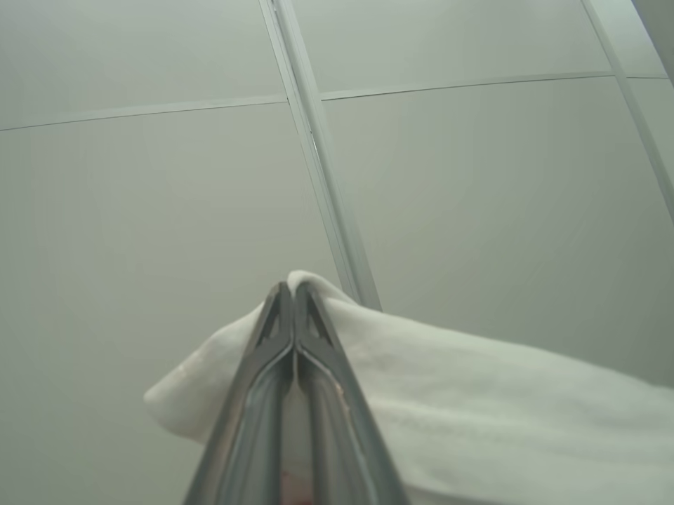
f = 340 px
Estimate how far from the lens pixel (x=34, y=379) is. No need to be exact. approx. 38 cm
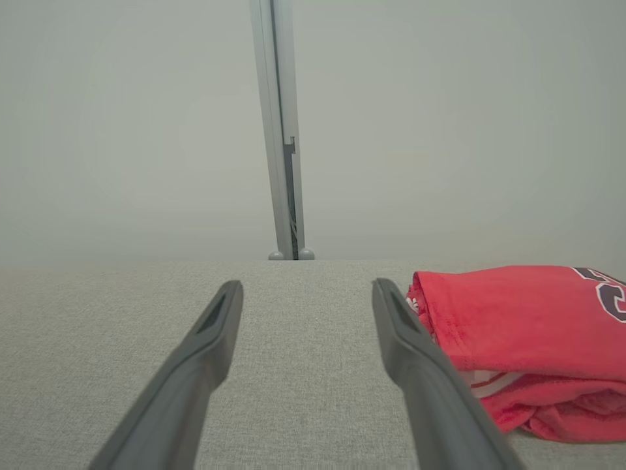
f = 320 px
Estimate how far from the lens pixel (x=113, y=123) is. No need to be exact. approx. 69 cm
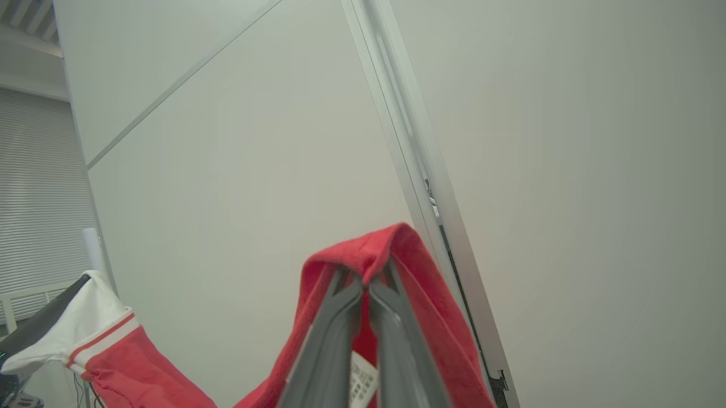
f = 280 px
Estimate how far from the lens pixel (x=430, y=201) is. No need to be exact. approx. 44 cm
